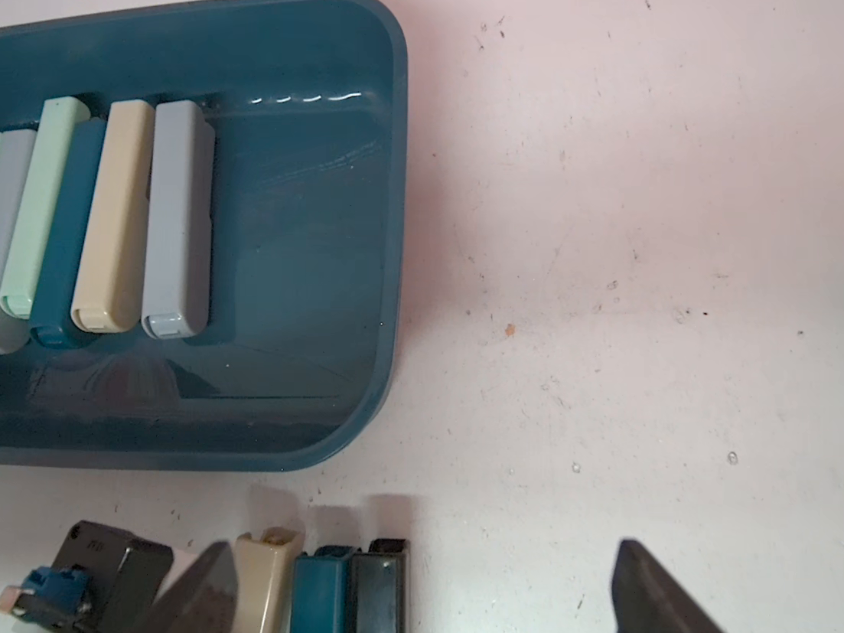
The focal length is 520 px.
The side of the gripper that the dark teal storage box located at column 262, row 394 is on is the left.
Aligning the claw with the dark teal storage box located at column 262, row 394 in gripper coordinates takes 10.5 centimetres left and 11.0 centimetres down.
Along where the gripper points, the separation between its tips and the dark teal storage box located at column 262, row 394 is 18.6 centimetres.
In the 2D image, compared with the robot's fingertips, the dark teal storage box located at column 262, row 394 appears higher.
